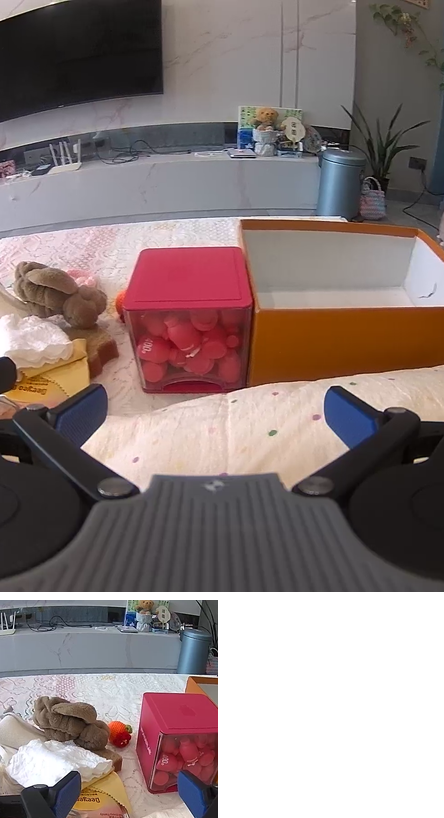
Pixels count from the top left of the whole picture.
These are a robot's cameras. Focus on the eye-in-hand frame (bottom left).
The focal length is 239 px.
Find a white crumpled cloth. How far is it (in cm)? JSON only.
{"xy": [55, 761], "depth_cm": 28.1}
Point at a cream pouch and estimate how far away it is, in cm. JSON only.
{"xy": [10, 732], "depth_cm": 34.7}
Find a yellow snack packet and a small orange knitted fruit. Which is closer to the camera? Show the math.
Yellow snack packet: at (96, 805), depth ≈ 26.2 cm
Small orange knitted fruit: at (119, 731), depth ≈ 43.2 cm
Compare the depths: 26.2 < 43.2
Closer to the camera: yellow snack packet
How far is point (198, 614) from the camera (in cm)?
207.5
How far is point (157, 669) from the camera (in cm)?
200.8
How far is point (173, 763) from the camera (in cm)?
33.3
